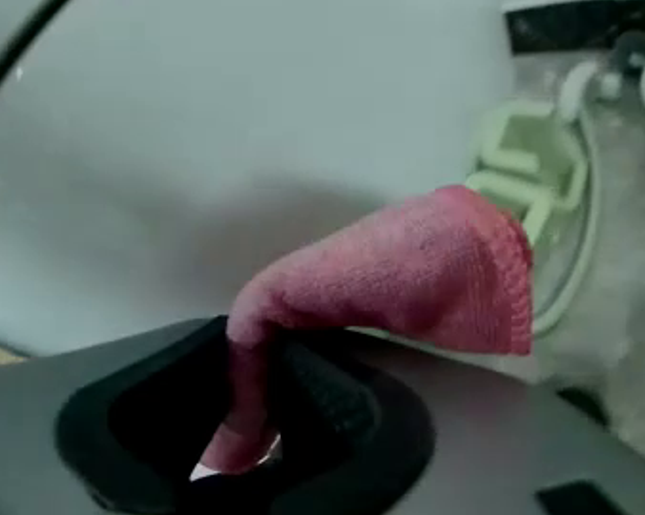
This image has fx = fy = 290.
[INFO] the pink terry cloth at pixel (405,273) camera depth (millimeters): 88
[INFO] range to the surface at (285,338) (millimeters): 97
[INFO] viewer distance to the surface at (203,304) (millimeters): 180
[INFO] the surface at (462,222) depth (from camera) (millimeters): 87
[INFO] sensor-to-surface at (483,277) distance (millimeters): 87
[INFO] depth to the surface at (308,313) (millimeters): 96
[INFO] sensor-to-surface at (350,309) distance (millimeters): 93
